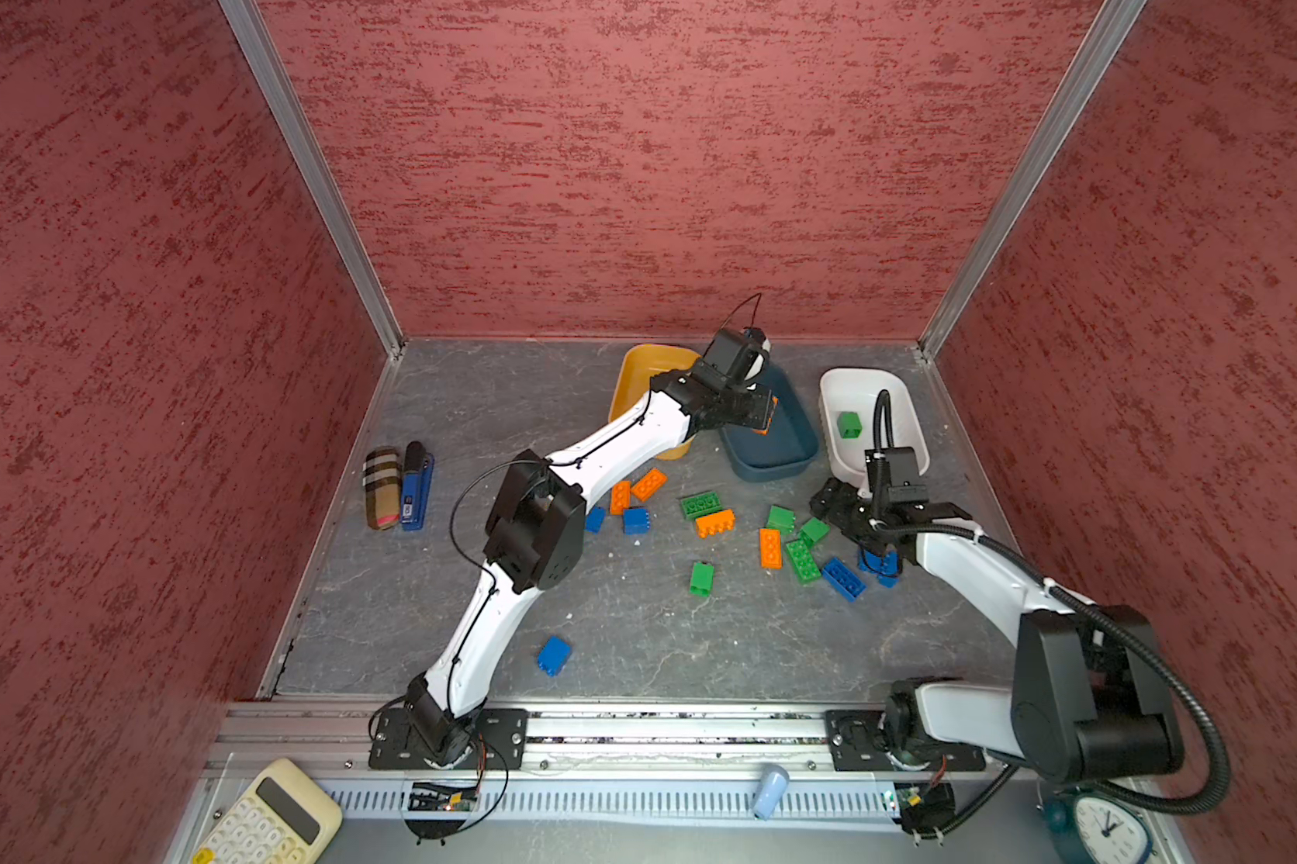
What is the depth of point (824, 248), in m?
1.084
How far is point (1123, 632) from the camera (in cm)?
42.0
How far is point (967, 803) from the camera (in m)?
0.713
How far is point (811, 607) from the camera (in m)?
0.876
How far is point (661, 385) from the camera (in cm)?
69.5
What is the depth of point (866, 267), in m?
1.120
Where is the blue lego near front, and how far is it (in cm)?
(553, 653), 83.1 cm
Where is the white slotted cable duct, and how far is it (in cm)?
(875, 798), 71.7 cm
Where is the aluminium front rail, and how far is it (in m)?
(568, 743), 0.765 m
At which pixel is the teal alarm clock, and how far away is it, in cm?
(1087, 818), 67.2 cm
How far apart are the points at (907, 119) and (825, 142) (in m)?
0.127
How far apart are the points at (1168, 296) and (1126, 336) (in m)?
0.076
